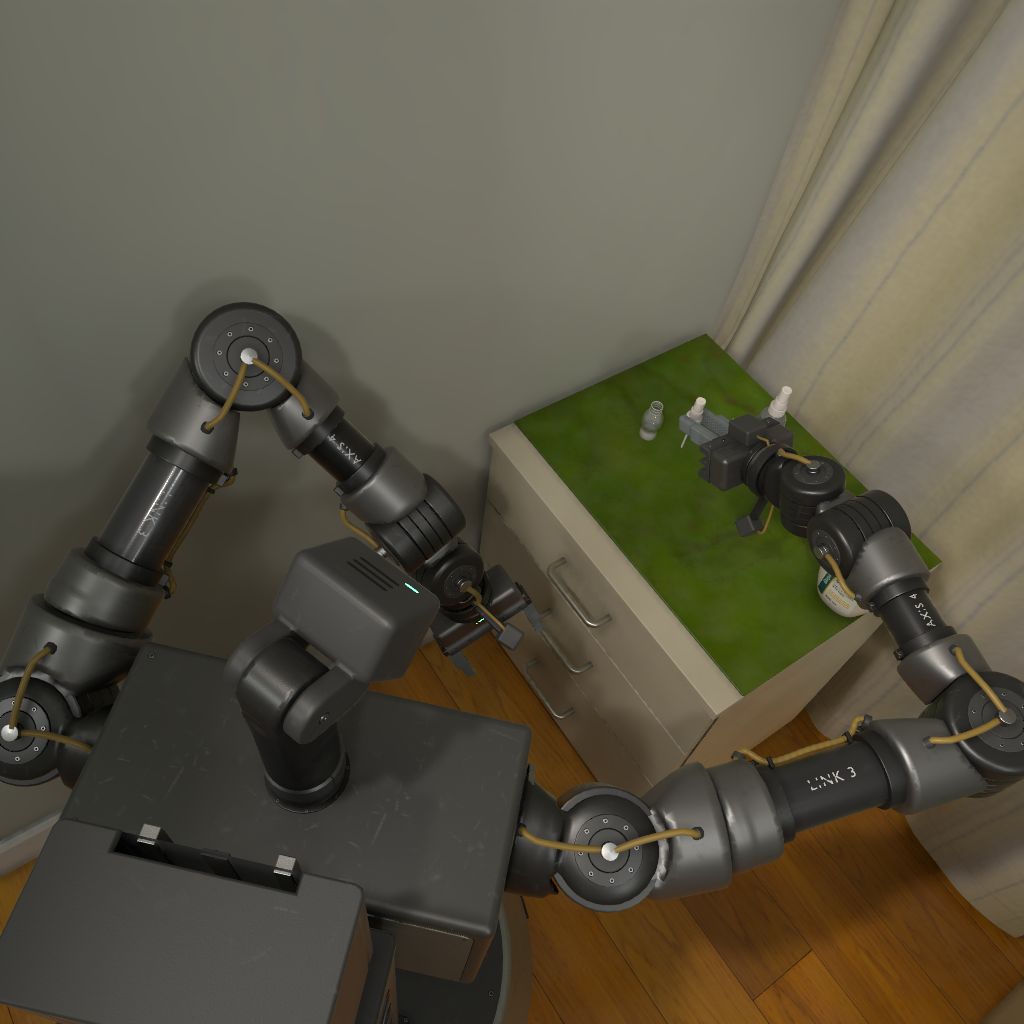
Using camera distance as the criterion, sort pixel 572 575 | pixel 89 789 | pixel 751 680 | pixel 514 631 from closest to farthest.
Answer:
pixel 89 789 < pixel 514 631 < pixel 751 680 < pixel 572 575

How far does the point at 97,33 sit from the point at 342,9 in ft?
0.65

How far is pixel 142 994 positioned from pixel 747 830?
1.659 ft

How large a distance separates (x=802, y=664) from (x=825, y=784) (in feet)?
1.53

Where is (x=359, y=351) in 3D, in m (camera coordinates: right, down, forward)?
(-0.180, -0.189, 1.068)

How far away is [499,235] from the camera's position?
3.476 feet

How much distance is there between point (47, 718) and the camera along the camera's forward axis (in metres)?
0.78

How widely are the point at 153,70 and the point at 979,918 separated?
1777 mm

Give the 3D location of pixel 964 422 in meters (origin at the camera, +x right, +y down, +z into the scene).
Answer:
(0.605, -0.120, 1.211)

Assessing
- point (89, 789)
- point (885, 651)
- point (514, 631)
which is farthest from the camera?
point (885, 651)

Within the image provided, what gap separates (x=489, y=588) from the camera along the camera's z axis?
1.04 m

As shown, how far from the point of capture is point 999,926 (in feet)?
5.14

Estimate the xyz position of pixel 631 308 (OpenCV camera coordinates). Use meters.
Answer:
(0.178, -0.303, 1.346)

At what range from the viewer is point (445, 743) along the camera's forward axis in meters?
0.77

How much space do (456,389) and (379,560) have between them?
62.8 centimetres

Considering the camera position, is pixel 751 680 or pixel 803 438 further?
pixel 803 438

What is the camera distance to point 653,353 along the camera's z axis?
4.881ft

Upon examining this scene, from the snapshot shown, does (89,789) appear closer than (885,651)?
Yes

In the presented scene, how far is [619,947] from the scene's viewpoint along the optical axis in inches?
59.80

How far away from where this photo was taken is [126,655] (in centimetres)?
81.4

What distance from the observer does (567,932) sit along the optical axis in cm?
152.5

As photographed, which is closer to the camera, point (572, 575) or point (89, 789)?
point (89, 789)

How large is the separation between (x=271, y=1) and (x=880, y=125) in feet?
2.48
